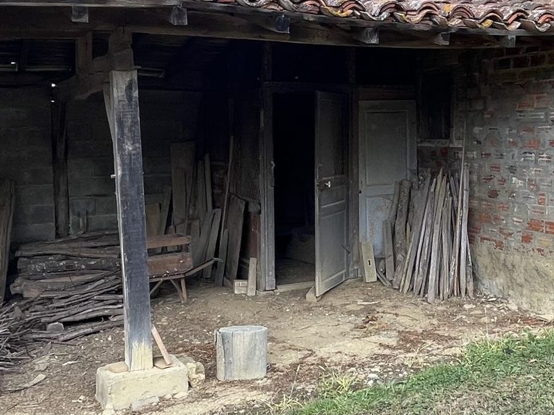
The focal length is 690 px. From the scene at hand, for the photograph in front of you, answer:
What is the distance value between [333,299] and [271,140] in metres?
1.76

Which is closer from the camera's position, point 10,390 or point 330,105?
point 10,390

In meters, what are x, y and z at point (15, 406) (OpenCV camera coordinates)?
(-1.66, 1.29, 5.11)

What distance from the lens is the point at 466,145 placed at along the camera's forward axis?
7015 millimetres

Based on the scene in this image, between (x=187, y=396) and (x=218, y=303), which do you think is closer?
(x=187, y=396)

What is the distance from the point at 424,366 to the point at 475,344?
0.61 m

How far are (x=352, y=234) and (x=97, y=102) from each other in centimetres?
323

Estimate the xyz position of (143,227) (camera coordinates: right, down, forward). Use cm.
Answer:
(-86, 12, 493)

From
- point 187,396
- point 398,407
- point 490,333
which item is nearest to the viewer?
point 398,407

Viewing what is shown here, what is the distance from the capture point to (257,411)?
4.42 metres

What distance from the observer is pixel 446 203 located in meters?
7.15

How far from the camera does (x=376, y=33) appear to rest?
16.1 ft

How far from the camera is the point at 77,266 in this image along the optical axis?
7586 millimetres

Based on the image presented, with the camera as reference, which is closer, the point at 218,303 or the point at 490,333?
the point at 490,333

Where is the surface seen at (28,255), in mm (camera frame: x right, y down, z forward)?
(-2443, 457, 7732)

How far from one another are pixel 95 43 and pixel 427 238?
370 centimetres

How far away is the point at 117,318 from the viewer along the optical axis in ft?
23.1

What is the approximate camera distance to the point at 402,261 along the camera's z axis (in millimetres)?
7600

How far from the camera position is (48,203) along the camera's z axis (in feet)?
27.4

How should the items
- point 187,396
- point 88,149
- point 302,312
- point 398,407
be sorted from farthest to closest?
point 88,149 → point 302,312 → point 187,396 → point 398,407

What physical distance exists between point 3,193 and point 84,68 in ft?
9.30

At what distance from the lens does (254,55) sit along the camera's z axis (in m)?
7.45

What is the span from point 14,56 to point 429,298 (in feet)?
15.7
